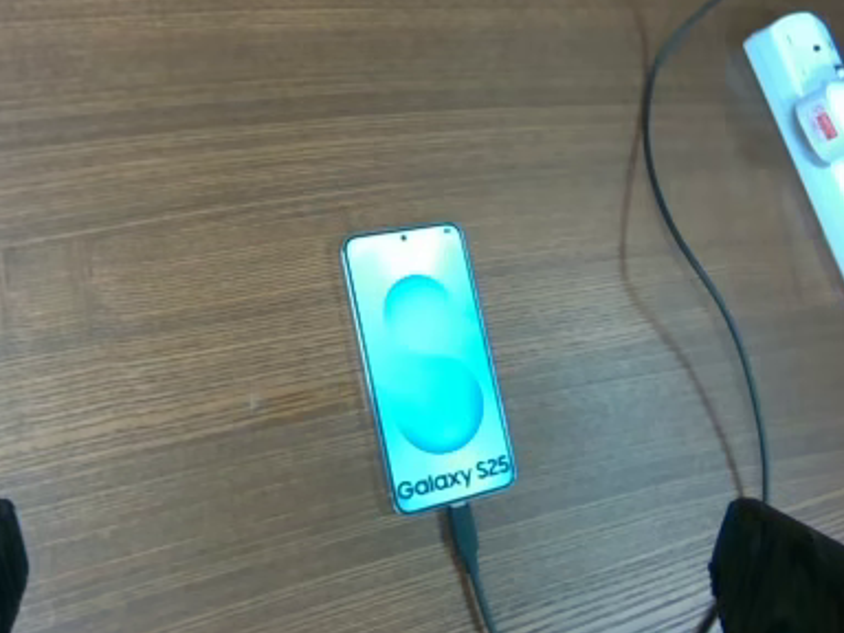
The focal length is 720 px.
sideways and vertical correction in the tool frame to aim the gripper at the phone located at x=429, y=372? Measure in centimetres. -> right: 2.9 and down: 13.5
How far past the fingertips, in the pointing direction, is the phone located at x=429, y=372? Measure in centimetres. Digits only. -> 24.8
